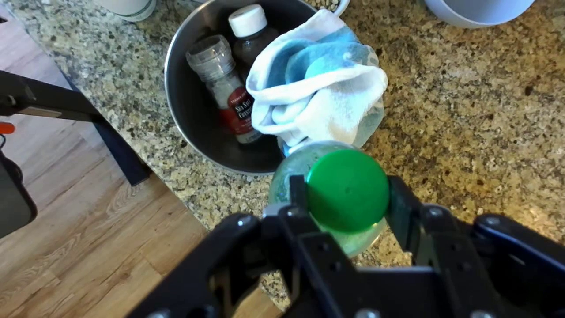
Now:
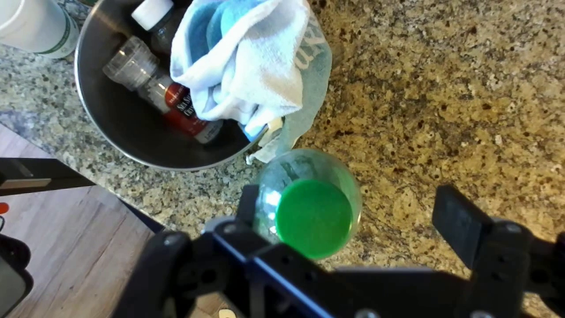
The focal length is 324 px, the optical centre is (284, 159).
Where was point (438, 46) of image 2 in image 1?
[459, 120]
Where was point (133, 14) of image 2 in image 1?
[231, 20]
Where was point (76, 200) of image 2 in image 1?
[58, 128]
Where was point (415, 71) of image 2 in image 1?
[434, 135]
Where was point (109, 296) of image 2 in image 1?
[66, 230]
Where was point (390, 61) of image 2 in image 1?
[417, 120]
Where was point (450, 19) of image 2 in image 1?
[476, 101]
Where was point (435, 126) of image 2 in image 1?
[436, 186]
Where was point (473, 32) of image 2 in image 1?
[490, 118]
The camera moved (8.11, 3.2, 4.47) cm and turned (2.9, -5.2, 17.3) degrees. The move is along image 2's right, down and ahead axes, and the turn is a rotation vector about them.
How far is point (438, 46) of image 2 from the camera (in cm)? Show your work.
Same point in image 1: (459, 120)
Lens distortion: small
Without the rotation = (459, 120) rotated by (-2.9, 5.2, -17.3) degrees = (478, 78)
Disparity in x = 478 - 438 = 40 px
Pixels from centre = 478 - 284 = 194 px
Depth = (focal length × move right - pixels from centre × move ahead) / disparity = (324 × 8.11 - 194 × 4.47) / 40 = (2627.64 - 867.18) / 40 = 1760.46 / 40 = 44.0 cm
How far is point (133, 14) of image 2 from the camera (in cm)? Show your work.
Same point in image 1: (231, 20)
Lens distortion: small
Without the rotation = (231, 20) rotated by (-2.9, 5.2, -17.3) degrees = (226, 58)
Disparity in x = 226 - 133 = 93 px
Pixels from centre = 226 - 284 = -58 px
Depth = (focal length × move right - pixels from centre × move ahead) / disparity = (324 × 8.11 - (-58) × 4.47) / 93 = (2627.64 - (-259.26)) / 93 = 2886.9 / 93 = 31.0 cm
